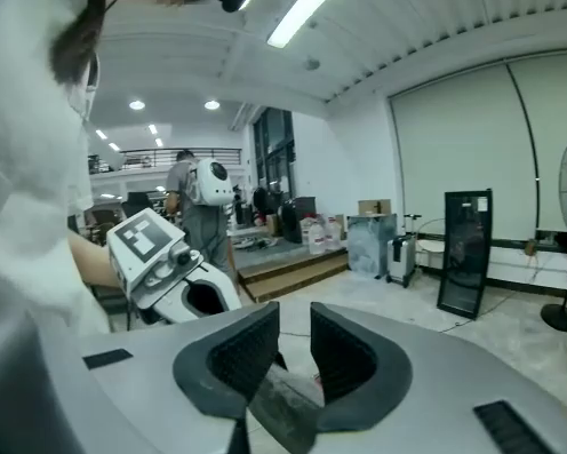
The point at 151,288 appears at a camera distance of 16.2 centimetres.
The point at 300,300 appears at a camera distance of 165.7 centimetres.
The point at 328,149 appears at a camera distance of 283.6 centimetres.
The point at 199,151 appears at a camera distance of 590.5 centimetres.
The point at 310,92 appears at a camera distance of 223.6 centimetres.
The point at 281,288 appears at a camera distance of 176.8 centimetres.
